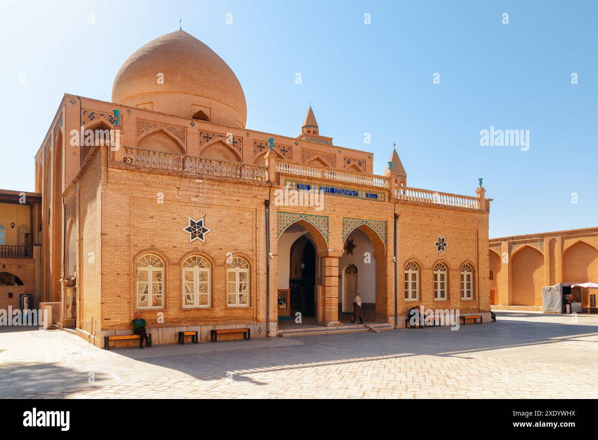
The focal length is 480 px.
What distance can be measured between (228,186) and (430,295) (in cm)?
996

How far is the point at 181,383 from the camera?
8.37 m

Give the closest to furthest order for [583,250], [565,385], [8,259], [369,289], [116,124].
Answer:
[565,385]
[116,124]
[369,289]
[8,259]
[583,250]

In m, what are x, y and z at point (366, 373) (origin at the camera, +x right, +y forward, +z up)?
(1.32, 9.38, -2.99)

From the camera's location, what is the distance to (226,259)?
1502 centimetres

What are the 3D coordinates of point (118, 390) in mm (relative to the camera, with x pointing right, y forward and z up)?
(-2968, 7938, -2801)

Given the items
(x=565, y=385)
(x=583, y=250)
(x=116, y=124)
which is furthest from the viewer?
(x=583, y=250)

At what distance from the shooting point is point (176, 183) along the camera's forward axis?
1430cm

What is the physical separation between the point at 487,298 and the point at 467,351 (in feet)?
34.6

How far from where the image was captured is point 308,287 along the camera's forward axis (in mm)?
22344

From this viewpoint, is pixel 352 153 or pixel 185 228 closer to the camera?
pixel 185 228

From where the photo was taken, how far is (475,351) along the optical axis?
12477 millimetres

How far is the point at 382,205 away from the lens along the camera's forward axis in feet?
62.0

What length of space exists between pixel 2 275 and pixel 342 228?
19.4 m

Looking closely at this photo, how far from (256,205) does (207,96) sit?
9.67 m

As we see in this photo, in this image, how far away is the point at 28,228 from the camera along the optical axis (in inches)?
1081

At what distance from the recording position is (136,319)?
13164 millimetres

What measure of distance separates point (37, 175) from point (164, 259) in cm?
1853

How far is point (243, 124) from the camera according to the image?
993 inches

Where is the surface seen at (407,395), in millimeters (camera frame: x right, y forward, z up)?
(1681, 7441, -2711)

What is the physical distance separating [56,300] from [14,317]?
318 cm

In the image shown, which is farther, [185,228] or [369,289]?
[369,289]
